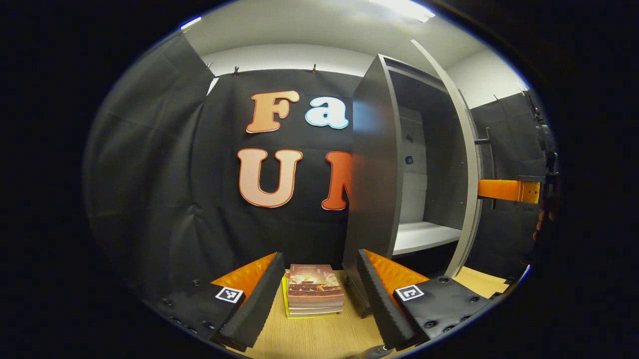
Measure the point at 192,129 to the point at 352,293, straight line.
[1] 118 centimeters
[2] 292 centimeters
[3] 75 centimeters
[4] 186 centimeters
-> [1] 118 centimeters
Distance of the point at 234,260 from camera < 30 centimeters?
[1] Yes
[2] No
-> [2] No
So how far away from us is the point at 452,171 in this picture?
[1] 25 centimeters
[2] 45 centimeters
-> [2] 45 centimeters
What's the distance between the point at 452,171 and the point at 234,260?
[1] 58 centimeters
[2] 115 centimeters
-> [2] 115 centimeters
